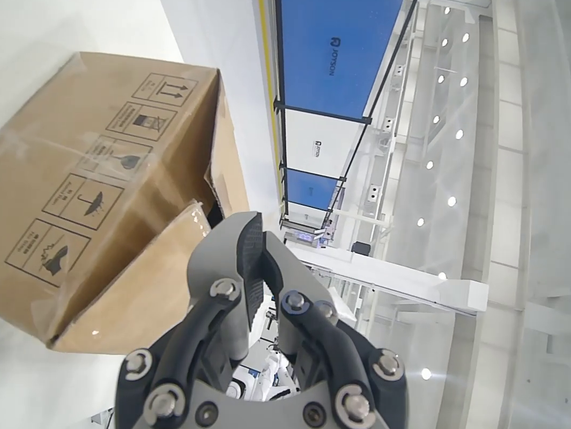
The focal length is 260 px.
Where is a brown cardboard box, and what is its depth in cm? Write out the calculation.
Location: (108, 167)
Edges: (18, 326), (183, 65)
Size in the image = sqrt((183 - 18)^2 + (326 - 65)^2) = 309 px
Actual size ≈ 22.8 cm
Depth = focal length * actual size / size in the image = 260 * 22.8 / 309 = 19.2 cm
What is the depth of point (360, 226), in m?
8.614
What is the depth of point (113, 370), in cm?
46.4
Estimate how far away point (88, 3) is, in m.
0.243
